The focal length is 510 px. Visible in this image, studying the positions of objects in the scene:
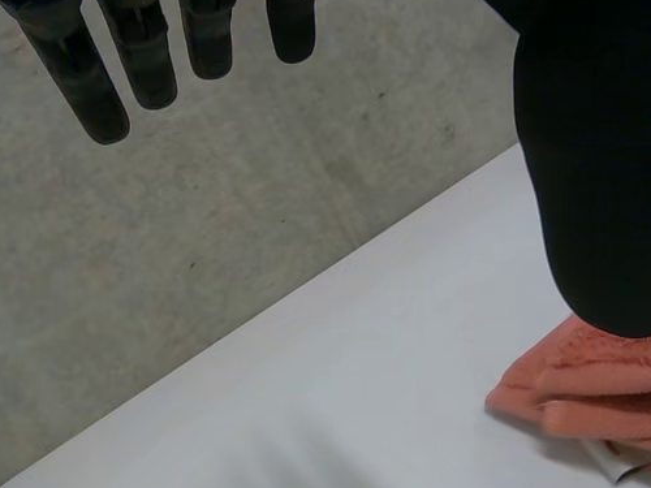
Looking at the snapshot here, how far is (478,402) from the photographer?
294mm

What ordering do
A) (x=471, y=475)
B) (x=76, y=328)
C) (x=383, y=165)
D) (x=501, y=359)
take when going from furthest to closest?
(x=383, y=165)
(x=76, y=328)
(x=501, y=359)
(x=471, y=475)

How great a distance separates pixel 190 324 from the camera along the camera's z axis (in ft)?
2.080

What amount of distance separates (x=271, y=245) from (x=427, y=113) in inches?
12.02

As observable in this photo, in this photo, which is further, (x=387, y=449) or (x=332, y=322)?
(x=332, y=322)

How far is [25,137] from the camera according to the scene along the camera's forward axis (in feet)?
1.821

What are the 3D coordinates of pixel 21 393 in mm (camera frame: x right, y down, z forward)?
(-345, 170, 561)

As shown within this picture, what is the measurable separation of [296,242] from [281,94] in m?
0.195

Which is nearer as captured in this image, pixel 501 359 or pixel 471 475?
pixel 471 475

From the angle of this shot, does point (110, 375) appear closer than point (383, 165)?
Yes

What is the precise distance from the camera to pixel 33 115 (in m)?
0.557

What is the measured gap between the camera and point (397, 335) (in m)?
0.413

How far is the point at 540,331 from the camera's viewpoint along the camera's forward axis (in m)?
0.327

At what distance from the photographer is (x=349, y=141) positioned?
28.00 inches

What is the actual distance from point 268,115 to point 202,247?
19.2 centimetres

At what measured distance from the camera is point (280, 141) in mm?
672

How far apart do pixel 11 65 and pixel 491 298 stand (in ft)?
1.798

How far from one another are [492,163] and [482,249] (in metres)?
0.335

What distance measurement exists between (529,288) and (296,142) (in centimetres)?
39.2

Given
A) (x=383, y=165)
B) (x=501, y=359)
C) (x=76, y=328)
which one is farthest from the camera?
(x=383, y=165)

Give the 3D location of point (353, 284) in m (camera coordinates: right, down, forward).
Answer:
(0.032, 0.046, 0.584)

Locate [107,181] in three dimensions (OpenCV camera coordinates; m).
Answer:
(-0.255, -0.073, 0.590)

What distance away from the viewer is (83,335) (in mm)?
586
